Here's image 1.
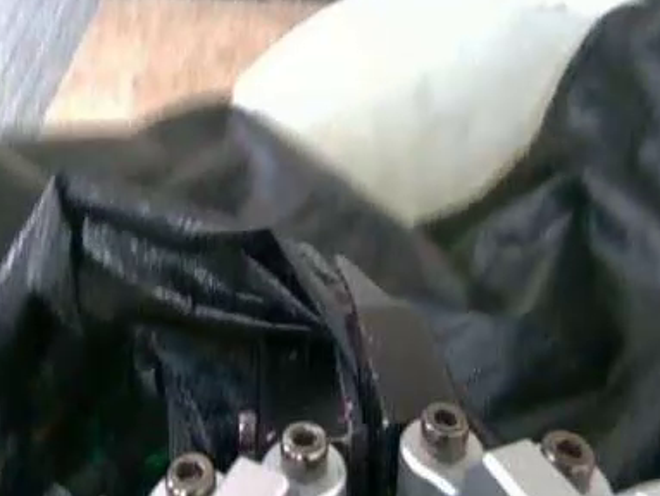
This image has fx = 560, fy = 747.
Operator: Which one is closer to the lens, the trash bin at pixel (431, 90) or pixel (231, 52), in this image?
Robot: trash bin at pixel (431, 90)
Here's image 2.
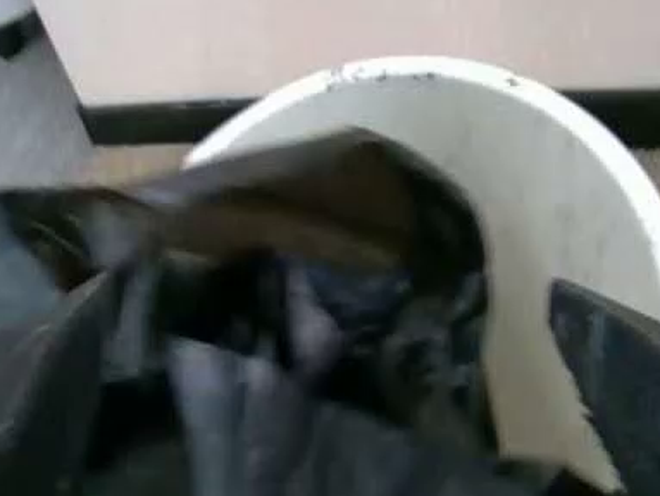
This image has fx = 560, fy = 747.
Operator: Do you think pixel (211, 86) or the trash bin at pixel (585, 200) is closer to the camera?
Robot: trash bin at pixel (585, 200)
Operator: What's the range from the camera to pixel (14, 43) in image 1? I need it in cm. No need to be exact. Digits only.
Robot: 76
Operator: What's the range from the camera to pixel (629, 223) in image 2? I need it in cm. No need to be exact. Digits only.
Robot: 25
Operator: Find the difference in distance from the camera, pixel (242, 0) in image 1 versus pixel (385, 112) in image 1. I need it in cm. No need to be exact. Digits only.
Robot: 40
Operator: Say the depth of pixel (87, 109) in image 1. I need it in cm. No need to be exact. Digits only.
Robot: 67
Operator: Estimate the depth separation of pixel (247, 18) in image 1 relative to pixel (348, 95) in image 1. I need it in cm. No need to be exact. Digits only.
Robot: 40
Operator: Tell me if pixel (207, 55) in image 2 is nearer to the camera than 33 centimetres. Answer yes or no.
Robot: No.
